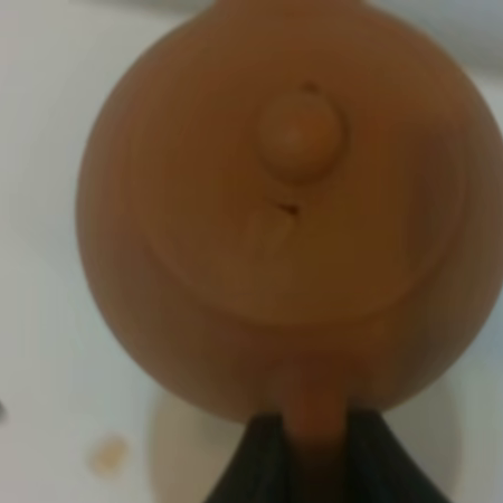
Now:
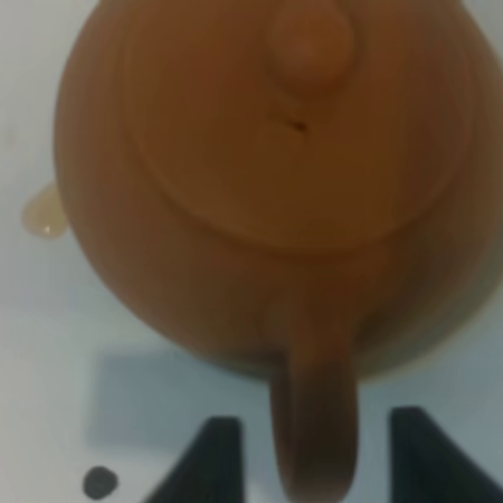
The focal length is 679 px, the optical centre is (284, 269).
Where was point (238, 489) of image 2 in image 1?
on the gripper
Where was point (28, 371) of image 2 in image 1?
out of view
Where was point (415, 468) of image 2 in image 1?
on the gripper
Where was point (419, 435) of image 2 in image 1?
on the gripper
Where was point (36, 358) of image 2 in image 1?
out of view
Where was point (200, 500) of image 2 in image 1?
on the gripper
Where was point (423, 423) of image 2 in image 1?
on the gripper
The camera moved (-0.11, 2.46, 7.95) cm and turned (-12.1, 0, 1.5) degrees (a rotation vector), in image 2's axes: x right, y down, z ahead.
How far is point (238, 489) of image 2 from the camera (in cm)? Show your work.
Match in image 1: it moves with the camera, so can't triangulate
Depth by eye ≈ 10.7 cm
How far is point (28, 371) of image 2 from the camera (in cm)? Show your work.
Match in image 1: out of view, so can't triangulate
Depth by eye ≈ 17.4 cm
